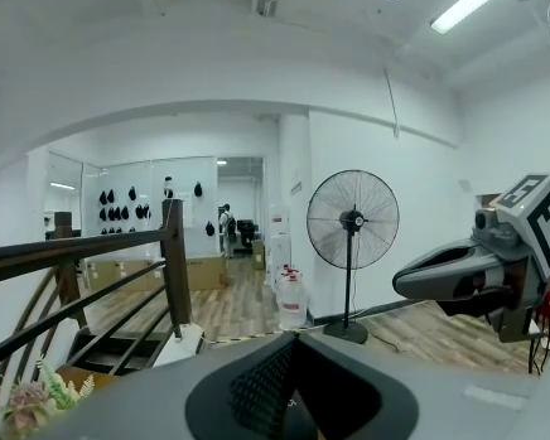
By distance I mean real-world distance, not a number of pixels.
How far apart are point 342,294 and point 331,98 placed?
1.980m

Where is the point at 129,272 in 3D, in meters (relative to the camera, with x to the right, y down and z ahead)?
(-2.553, 0.846, 2.821)

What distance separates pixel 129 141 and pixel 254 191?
4.152 meters

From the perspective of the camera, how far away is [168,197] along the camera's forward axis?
335.8 cm

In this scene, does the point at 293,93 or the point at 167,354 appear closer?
the point at 167,354

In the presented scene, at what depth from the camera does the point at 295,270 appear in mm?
2176

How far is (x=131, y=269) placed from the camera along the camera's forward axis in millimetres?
2841

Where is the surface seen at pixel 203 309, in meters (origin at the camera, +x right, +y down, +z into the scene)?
(-0.935, 1.126, 2.210)

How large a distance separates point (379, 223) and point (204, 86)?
76.62 inches

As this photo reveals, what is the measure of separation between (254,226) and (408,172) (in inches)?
203.43

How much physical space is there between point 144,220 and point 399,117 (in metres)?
4.310

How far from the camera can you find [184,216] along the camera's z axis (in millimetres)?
3408

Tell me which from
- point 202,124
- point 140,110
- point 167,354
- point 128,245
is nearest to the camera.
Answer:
point 128,245

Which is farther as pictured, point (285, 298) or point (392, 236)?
point (285, 298)

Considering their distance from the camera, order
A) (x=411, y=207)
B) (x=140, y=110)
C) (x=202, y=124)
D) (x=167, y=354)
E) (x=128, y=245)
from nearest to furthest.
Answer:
(x=128, y=245), (x=167, y=354), (x=140, y=110), (x=411, y=207), (x=202, y=124)

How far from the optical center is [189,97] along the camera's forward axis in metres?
1.538

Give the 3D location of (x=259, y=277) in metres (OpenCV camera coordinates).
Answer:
(-0.314, 1.109, 3.527)

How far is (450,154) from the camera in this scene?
2.004 m

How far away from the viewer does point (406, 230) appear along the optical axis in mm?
1842

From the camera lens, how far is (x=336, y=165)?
1.754 meters

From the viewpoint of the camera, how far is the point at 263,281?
10.886 ft

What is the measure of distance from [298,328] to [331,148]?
180.9 centimetres
